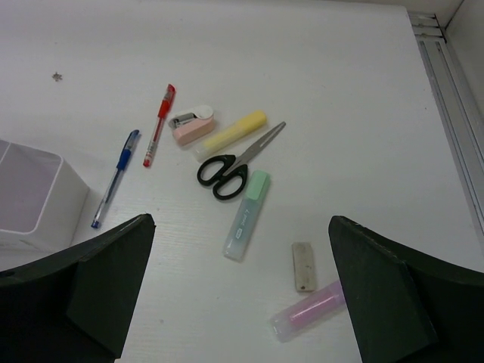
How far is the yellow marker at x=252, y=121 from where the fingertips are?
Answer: About 291 mm.
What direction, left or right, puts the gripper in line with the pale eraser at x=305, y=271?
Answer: Right.
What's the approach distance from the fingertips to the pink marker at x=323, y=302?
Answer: About 28 mm.
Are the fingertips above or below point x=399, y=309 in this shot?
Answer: Above.
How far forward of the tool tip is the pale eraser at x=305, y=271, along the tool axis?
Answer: About 58 mm.
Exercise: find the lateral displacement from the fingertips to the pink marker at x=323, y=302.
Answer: 89 mm right.
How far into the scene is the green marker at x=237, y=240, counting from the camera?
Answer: About 348 mm.
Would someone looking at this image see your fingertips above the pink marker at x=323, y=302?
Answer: Yes.
